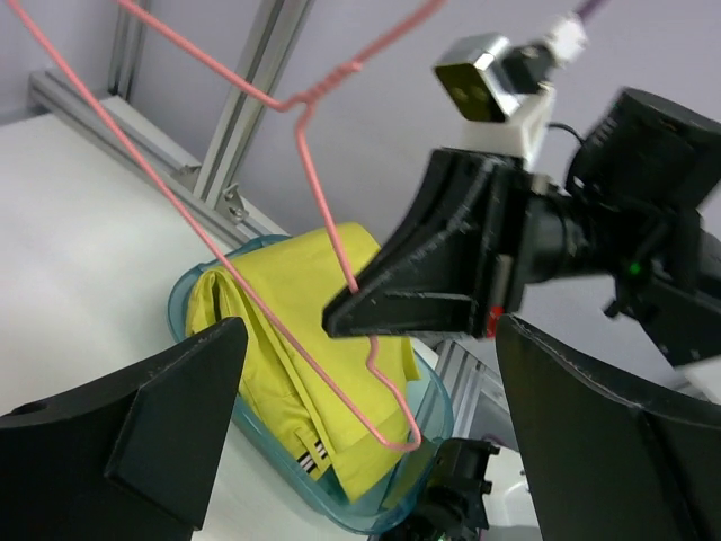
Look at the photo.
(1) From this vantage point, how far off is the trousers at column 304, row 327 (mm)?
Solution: 531
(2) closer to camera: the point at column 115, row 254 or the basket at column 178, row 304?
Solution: basket at column 178, row 304
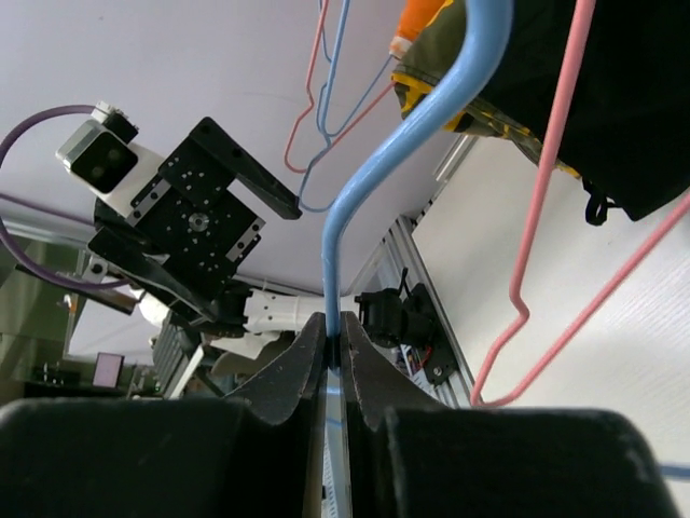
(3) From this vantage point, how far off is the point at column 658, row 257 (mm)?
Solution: 446
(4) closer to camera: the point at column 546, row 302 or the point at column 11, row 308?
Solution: point at column 546, row 302
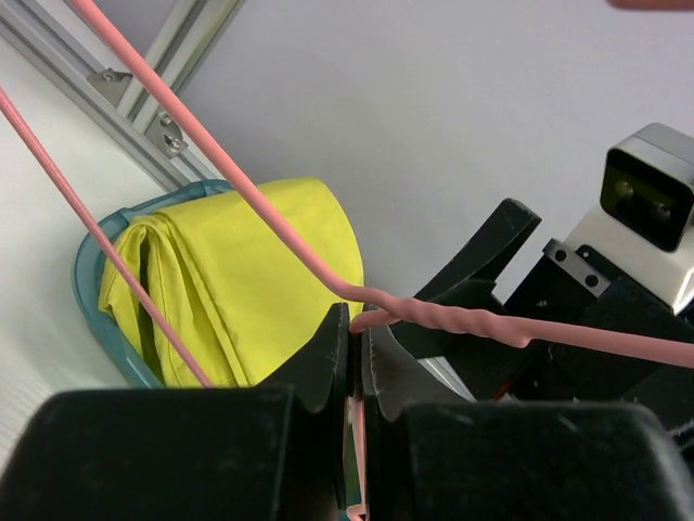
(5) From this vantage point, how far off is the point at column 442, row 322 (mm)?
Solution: 116
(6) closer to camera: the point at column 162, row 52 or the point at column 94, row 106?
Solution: point at column 162, row 52
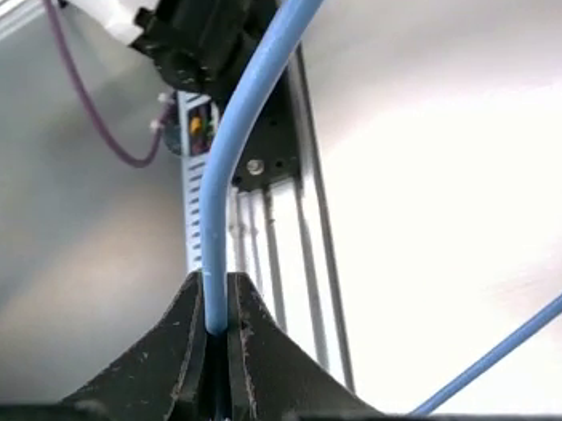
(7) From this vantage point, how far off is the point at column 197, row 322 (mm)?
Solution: 108
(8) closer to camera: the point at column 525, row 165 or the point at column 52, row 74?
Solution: point at column 525, row 165
